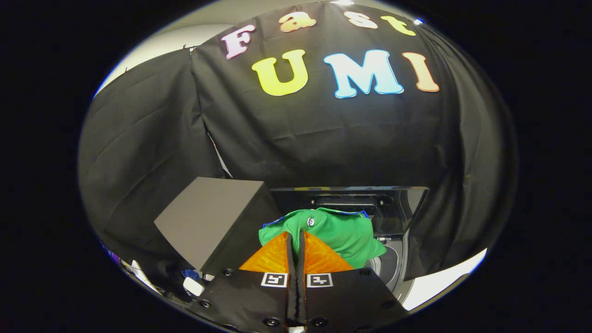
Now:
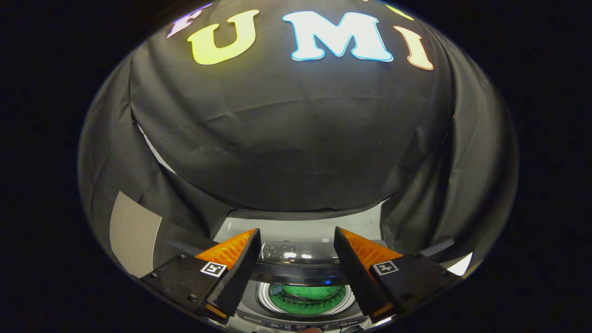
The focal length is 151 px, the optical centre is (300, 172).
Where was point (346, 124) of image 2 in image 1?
[376, 145]
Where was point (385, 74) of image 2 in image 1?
[400, 103]
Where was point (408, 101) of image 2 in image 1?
[421, 123]
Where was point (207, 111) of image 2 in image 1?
[273, 132]
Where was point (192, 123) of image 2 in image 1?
[259, 140]
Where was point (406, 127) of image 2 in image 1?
[423, 145]
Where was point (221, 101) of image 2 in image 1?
[285, 125]
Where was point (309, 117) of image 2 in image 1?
[349, 140]
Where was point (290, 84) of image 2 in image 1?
[335, 116]
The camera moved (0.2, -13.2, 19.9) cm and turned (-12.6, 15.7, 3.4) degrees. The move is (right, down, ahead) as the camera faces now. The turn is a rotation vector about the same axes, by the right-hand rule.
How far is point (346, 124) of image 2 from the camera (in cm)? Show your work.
Same point in image 1: (376, 145)
Lens distortion: too large to triangulate
Depth by eye: about 58.1 cm
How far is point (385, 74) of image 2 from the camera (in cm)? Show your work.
Same point in image 1: (400, 103)
Lens distortion: too large to triangulate
Depth by eye: about 38.2 cm
